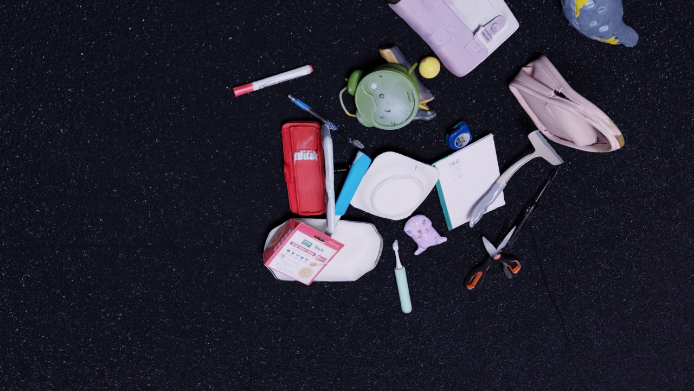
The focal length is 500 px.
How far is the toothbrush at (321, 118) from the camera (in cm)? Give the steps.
Edge pixels: (288, 95), (363, 148)
True size across the line of sight ≈ 17.7 cm
Apparent size = √((363 − 288)² + (148 − 95)²) = 92 px
Depth = focal length × true size / apparent size = 500 × 17.7 / 92 = 96.2 cm
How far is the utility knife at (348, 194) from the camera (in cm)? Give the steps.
Edge pixels: (368, 156), (333, 226)
True size across the line of sight ≈ 16.0 cm
Apparent size = √((368 − 333)² + (226 − 156)²) = 78 px
Depth = focal length × true size / apparent size = 500 × 16.0 / 78 = 102.6 cm
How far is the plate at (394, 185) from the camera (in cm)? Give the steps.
Edge pixels: (410, 157), (379, 216)
True size across the line of sight ≈ 14.0 cm
Apparent size = √((410 − 379)² + (216 − 157)²) = 67 px
Depth = focal length × true size / apparent size = 500 × 14.0 / 67 = 104.5 cm
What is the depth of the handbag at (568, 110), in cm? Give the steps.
Edge pixels: (521, 68), (608, 152)
True size across the line of sight ≈ 23.4 cm
Apparent size = √((608 − 521)² + (152 − 68)²) = 121 px
Depth = focal length × true size / apparent size = 500 × 23.4 / 121 = 96.7 cm
